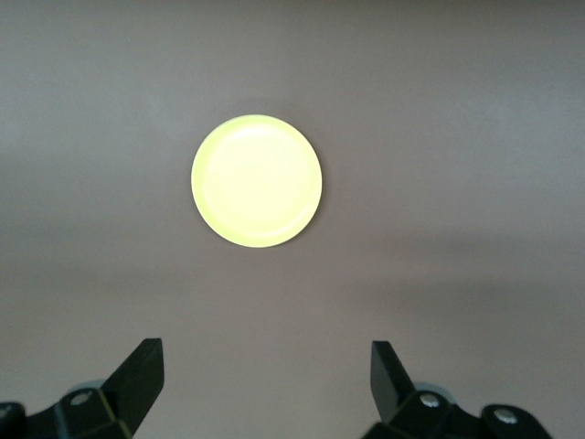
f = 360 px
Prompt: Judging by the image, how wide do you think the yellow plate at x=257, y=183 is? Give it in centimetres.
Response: Close to 18.3 centimetres.

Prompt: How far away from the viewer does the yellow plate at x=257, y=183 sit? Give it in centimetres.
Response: The yellow plate at x=257, y=183 sits about 50.7 centimetres away.

